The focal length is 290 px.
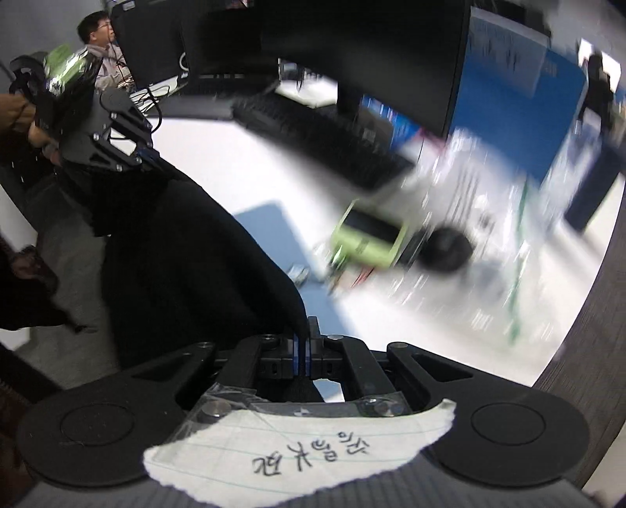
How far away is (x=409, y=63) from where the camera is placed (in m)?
0.314

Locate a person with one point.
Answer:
(102, 47)

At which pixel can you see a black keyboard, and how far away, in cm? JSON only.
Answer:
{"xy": [325, 137], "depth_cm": 53.6}

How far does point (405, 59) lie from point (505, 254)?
12.77 inches

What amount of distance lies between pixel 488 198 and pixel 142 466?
520 millimetres

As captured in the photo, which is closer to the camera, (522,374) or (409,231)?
(522,374)

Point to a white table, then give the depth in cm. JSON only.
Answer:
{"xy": [219, 156], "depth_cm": 56.0}

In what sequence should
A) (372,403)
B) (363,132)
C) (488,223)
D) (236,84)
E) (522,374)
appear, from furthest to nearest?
(236,84) → (363,132) → (488,223) → (522,374) → (372,403)

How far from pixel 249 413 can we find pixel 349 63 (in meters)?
0.518

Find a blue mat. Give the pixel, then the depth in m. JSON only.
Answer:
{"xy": [266, 219], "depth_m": 0.448}

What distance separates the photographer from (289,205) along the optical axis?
0.461 m

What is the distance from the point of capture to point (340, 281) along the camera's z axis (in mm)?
377

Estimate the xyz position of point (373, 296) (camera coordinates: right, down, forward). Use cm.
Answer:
(8.7, 4.6, 36.3)

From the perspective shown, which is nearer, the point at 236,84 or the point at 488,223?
the point at 488,223

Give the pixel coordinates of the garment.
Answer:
[188,258]

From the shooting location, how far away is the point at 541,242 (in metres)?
0.381

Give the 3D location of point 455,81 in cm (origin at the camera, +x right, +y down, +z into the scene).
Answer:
(19.0, -22.7, 27.8)

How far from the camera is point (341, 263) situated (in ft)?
1.268

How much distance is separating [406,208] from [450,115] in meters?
0.165

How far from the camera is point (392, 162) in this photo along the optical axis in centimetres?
49.0

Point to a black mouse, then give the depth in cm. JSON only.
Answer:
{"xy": [446, 250], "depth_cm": 36.2}

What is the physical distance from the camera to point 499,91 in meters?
0.360

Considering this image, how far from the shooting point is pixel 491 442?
0.132 feet
